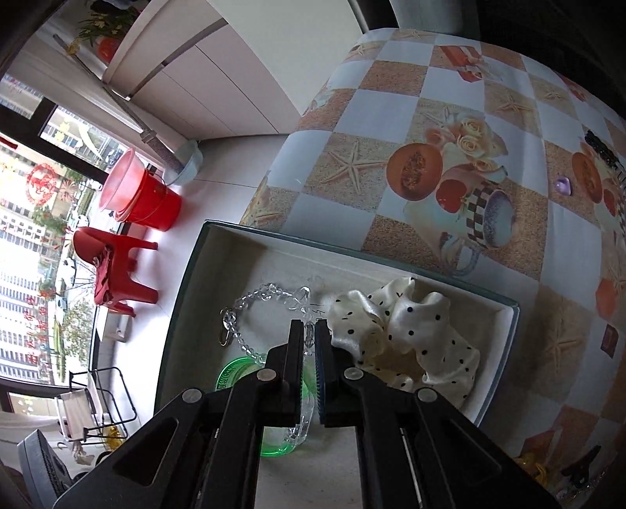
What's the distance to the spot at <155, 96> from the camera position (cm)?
80.5 centimeters

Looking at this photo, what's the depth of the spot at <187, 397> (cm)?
6.2 centimeters

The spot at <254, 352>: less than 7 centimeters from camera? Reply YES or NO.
NO

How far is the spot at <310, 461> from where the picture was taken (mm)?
128 millimeters

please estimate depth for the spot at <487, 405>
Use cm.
7.5 centimeters

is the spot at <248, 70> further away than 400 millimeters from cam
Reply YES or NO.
YES

